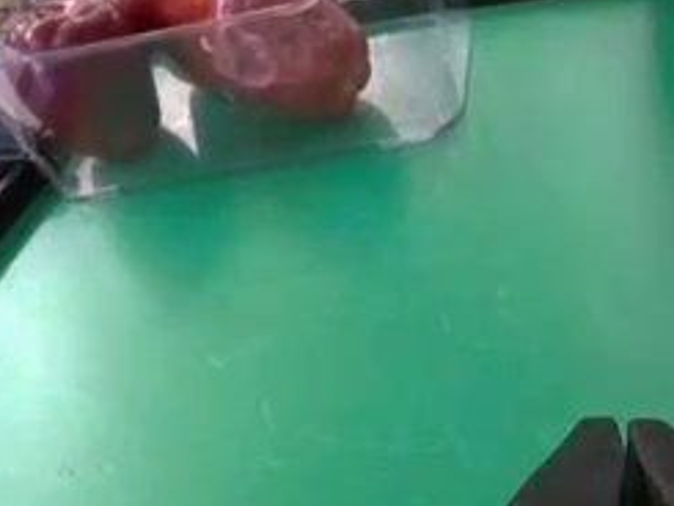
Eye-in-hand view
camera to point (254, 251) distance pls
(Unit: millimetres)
Point (254, 251) sits about 433 mm away.
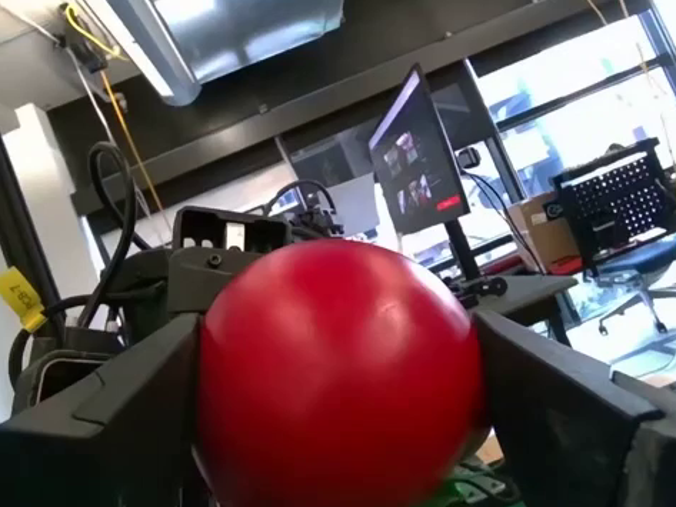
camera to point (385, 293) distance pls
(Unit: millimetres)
Point (385, 293) sits about 94 mm away.
